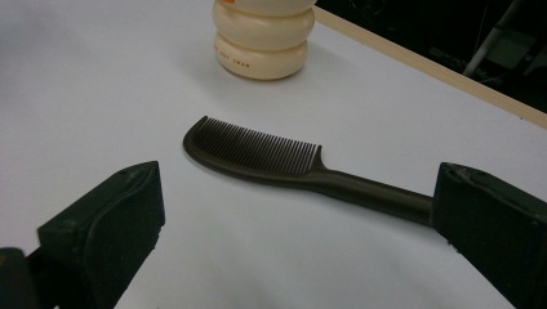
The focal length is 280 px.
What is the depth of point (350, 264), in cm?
16.7
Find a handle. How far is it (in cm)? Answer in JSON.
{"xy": [382, 197], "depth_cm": 18.6}
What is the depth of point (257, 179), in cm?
19.7
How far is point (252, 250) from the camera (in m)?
0.168
